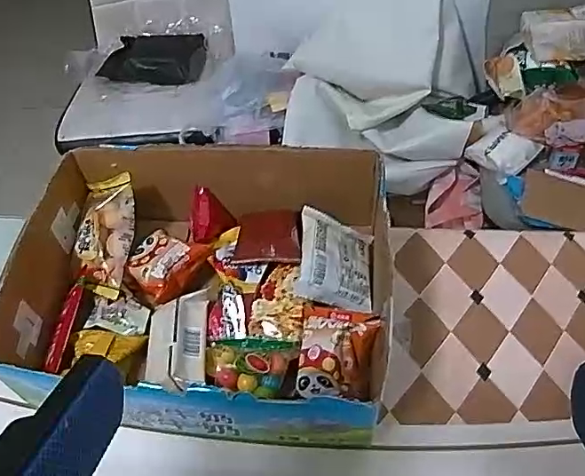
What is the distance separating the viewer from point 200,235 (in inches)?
21.10

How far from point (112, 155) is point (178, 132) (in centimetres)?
61.3

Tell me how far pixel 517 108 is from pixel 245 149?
27.03 inches

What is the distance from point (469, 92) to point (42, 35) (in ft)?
6.90

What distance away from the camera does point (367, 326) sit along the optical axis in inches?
16.76

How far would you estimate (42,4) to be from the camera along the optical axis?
2.52m

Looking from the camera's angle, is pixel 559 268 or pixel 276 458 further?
pixel 559 268

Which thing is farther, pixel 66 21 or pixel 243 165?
pixel 66 21

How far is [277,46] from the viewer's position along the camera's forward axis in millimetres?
1204

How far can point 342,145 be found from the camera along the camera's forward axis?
3.404 ft

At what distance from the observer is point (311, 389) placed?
43.4 cm

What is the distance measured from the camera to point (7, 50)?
225.9 cm

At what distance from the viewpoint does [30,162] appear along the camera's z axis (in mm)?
1731

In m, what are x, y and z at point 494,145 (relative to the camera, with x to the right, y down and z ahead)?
(0.380, -0.173, 0.975)

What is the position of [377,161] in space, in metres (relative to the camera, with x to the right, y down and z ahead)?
(0.078, -0.070, 0.495)

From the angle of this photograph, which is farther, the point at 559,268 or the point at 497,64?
the point at 497,64

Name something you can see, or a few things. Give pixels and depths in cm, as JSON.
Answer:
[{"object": "snack packets", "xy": [173, 263], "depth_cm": 50.6}]

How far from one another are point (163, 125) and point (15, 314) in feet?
2.50
